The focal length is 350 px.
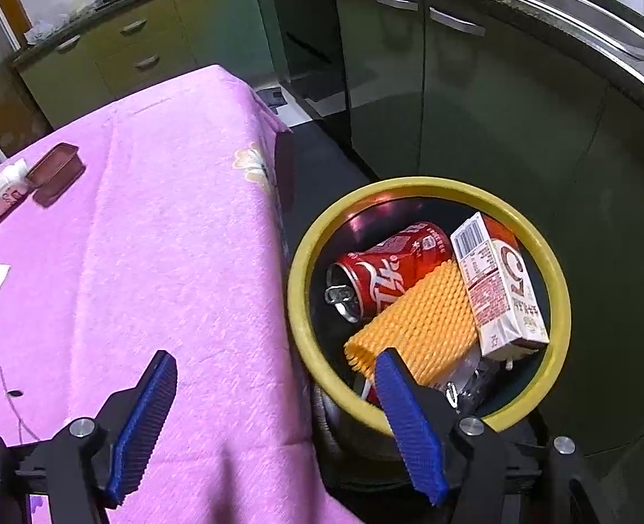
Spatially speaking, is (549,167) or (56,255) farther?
(549,167)

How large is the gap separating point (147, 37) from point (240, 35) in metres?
0.491

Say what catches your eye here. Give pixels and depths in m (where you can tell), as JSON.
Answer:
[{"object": "yellow-rimmed bin", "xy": [303, 259], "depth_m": 0.278}, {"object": "red can", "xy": [389, 265], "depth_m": 0.289}, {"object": "carton", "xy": [497, 288], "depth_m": 0.240}, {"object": "orange mesh sleeve", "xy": [417, 328]}]

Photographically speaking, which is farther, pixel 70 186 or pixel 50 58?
pixel 50 58

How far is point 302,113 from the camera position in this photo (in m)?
1.658

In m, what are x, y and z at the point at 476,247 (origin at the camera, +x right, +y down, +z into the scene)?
(0.129, -0.013, 0.271)

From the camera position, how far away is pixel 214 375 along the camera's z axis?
187mm

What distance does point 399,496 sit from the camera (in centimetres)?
68.0

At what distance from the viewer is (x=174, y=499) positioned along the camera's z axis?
0.144 m

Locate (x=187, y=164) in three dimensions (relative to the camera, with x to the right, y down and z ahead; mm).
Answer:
(-122, -91, 300)

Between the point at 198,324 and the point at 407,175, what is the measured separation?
0.894m

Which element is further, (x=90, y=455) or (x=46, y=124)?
(x=46, y=124)

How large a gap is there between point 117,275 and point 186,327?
8.3cm

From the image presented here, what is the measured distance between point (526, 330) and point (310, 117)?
63.12 inches

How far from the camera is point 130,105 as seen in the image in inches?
14.38

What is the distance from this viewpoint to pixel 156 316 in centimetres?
21.1

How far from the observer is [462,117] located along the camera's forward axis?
63.3 centimetres

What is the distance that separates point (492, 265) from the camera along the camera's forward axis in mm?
252
